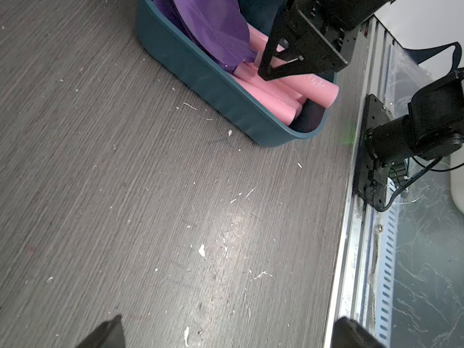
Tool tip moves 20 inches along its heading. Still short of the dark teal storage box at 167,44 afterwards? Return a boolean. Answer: false
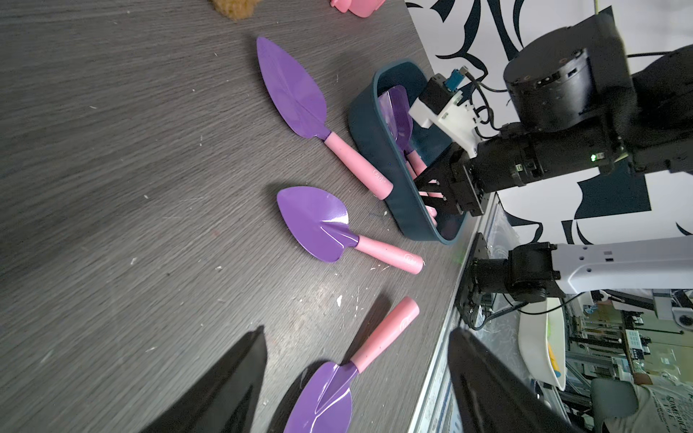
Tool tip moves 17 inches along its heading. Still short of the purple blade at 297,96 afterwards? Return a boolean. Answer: false
